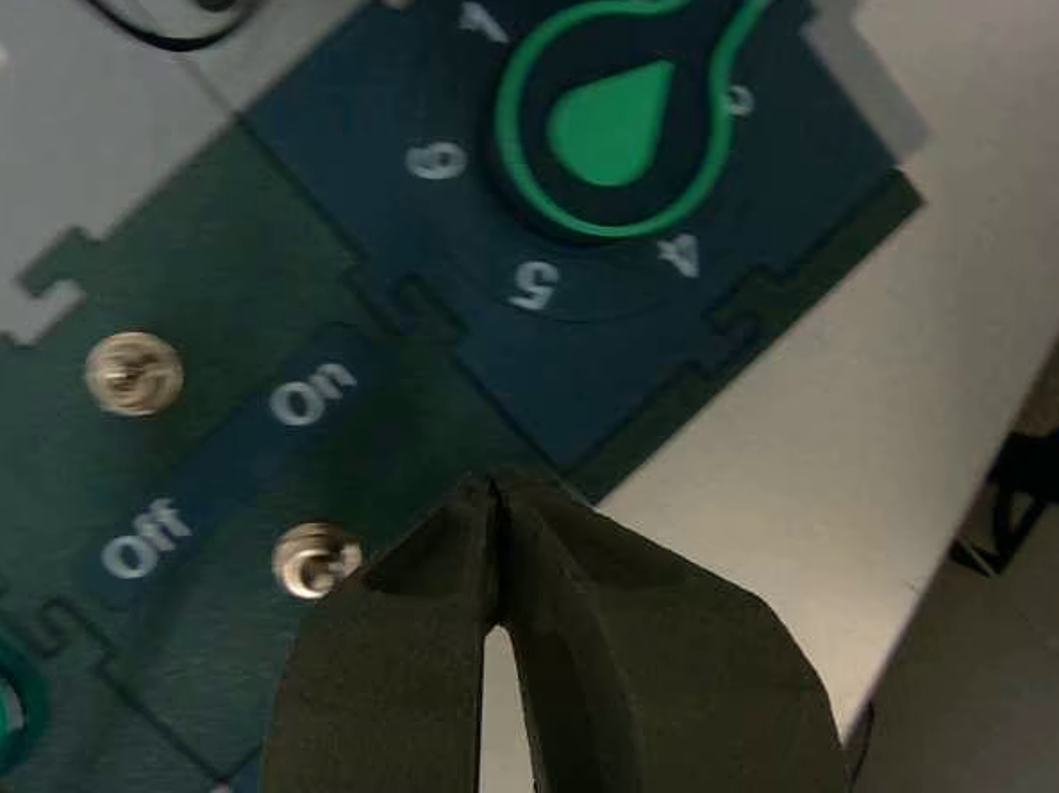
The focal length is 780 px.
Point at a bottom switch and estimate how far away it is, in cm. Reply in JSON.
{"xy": [316, 558], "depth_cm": 16.3}
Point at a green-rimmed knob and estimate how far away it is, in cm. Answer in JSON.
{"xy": [624, 97], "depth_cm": 13.8}
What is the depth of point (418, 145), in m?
0.156
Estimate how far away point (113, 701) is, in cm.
16.3
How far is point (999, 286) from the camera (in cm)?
26.3
